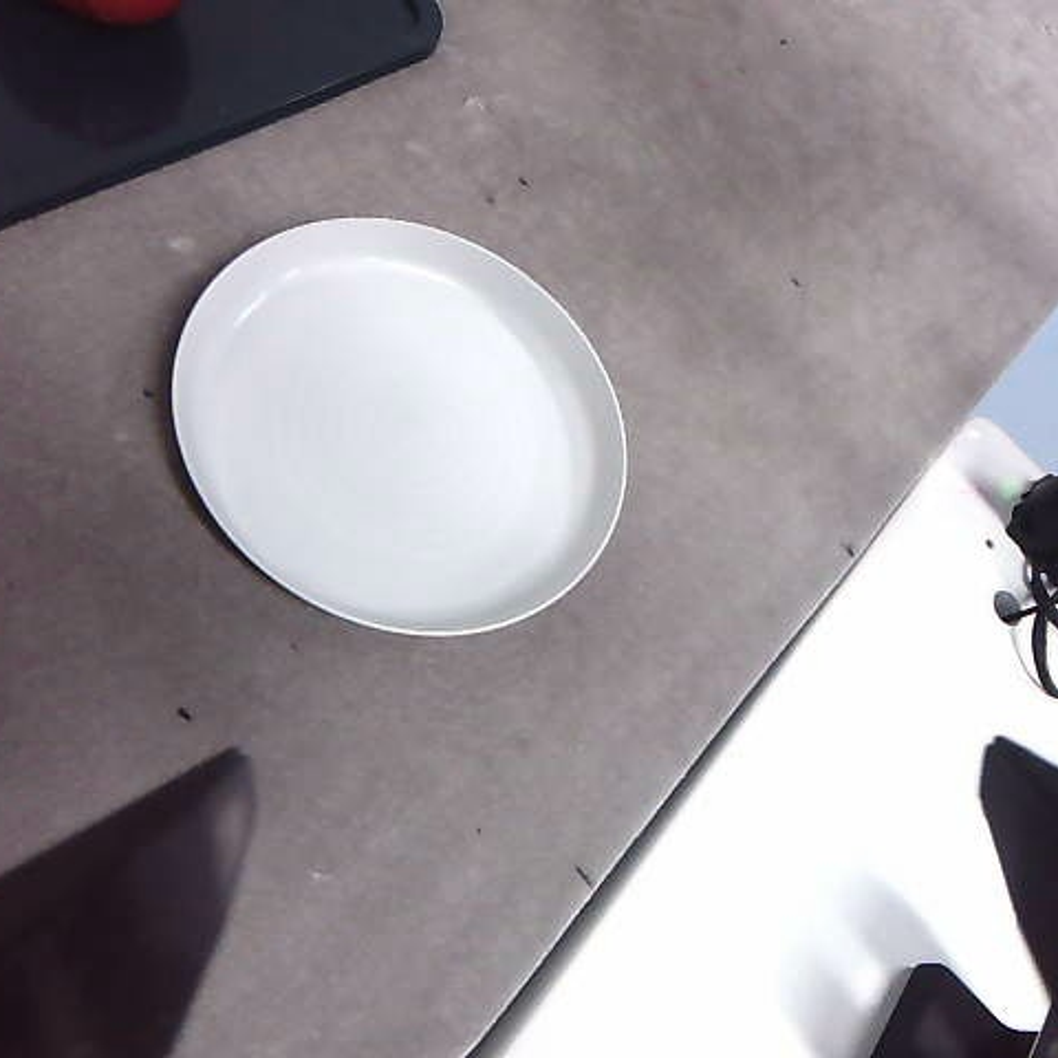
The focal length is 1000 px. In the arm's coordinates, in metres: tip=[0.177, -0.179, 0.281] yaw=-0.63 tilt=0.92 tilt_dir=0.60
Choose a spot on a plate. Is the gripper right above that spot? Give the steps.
Plate: at (400, 424)
Going straight down, the gripper lands at: (313, 958)
Error right in the picture ≈ 0.006 m
Error up in the picture ≈ 0.205 m
Picture right, in the arm's axes = (cos(yaw), sin(yaw)) = (cos(-0.63), sin(-0.63)) = (0.808, -0.589)
Picture up, in the arm's axes = (-sin(yaw), cos(yaw)) = (0.589, 0.808)
Move = error right × picture right + error up × picture up = 0.006 × (0.808, -0.589) + 0.205 × (0.589, 0.808) = (0.126, 0.162) m
Goal = tip + move = (0.177, -0.179) + (0.126, 0.162) = (0.303, -0.017) m
Length of the move = √(0.126² + 0.162²) = 0.205 m
Lined up (within 0.02 m)? 0.205 ≥ 0.02, so no
